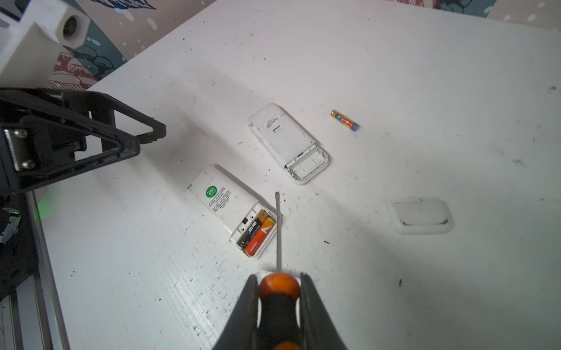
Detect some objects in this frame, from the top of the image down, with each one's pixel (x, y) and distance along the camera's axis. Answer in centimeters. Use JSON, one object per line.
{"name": "white plastic battery cover", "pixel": [298, 155], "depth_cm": 25.0}
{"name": "white plastic battery cover", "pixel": [236, 208], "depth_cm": 22.9}

